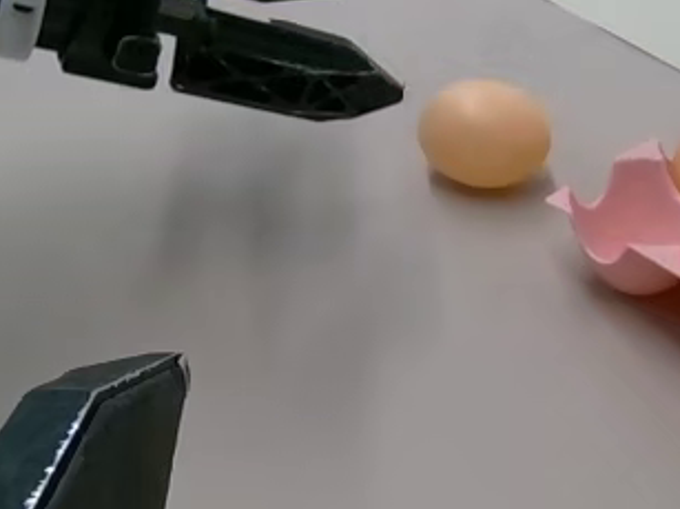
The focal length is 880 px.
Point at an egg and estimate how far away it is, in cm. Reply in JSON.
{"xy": [486, 133], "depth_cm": 31.6}
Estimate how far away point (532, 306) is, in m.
0.29
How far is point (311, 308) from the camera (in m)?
0.29
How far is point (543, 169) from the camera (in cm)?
35.2
